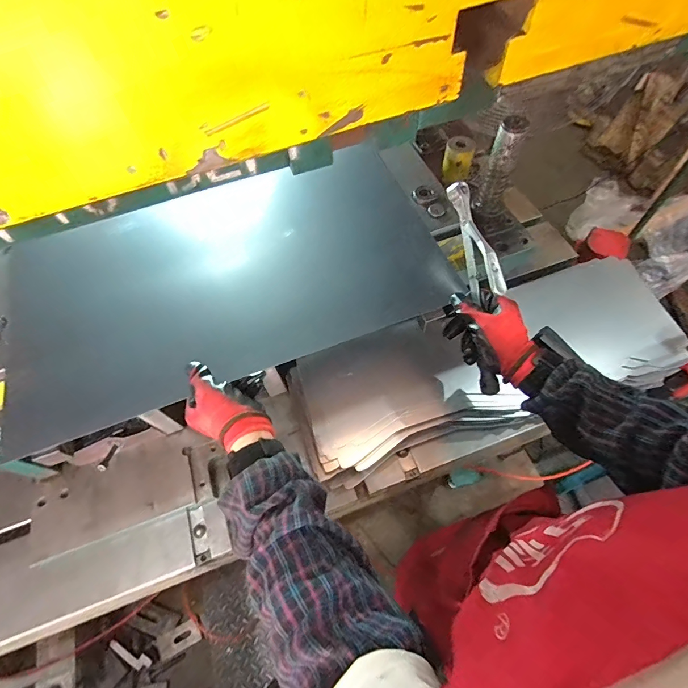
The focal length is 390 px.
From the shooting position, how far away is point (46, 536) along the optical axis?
0.683 m

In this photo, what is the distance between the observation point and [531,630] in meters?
0.235

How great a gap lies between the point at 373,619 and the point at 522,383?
0.291 m

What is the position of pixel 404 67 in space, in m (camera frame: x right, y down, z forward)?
(0.027, -0.124, 0.172)

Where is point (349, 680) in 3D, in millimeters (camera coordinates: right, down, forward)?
(4, 222, 254)

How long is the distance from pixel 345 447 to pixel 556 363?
32.0cm

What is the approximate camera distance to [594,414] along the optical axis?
1.318 ft

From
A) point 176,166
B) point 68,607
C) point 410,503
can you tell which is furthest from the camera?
point 410,503

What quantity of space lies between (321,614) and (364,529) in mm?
989

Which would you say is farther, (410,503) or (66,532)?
(410,503)

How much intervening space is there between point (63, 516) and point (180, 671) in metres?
1.086

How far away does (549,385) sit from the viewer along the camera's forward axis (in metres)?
0.420

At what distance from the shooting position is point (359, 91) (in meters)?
0.176

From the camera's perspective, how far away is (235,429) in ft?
1.368

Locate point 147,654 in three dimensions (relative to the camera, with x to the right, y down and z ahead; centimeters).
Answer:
(-70.3, 110.9, 137.7)

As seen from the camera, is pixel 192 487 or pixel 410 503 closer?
pixel 192 487

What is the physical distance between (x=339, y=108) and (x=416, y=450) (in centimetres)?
63.4

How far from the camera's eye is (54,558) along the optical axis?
2.135ft

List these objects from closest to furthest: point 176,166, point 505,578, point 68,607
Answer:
1. point 176,166
2. point 505,578
3. point 68,607

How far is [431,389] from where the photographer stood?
0.640 metres

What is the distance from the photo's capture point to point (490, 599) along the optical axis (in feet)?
0.891

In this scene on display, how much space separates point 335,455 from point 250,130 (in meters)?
0.497

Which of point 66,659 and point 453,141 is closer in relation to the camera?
point 453,141
